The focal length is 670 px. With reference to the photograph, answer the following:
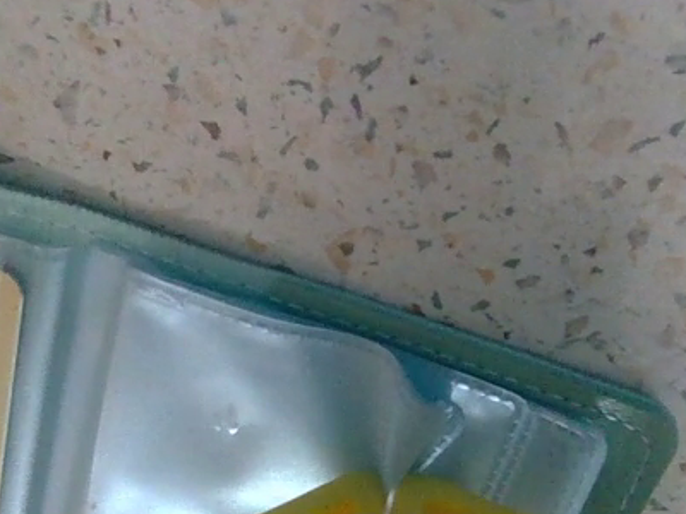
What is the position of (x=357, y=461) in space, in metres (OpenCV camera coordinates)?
(0.002, 0.028, 0.093)

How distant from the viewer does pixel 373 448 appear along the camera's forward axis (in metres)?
0.09

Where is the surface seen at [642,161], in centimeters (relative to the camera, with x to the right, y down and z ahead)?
(3.7, -1.2, 8.1)

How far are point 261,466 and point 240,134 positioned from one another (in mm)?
46

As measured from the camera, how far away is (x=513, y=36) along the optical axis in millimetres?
79

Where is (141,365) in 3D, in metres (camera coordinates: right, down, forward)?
(-0.027, 0.015, 0.093)

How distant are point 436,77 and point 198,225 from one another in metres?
0.04

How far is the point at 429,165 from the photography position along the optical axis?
85mm

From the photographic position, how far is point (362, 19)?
0.266ft

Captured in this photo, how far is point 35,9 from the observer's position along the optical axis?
86mm

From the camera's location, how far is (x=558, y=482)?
92 millimetres

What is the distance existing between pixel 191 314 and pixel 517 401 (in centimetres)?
4.5

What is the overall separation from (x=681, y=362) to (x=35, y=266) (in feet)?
0.29

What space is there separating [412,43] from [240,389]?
50mm

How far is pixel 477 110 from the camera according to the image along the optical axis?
0.270 feet

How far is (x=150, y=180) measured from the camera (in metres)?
0.09

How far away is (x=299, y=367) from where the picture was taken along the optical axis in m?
0.09

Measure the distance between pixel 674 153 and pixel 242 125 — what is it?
0.178ft
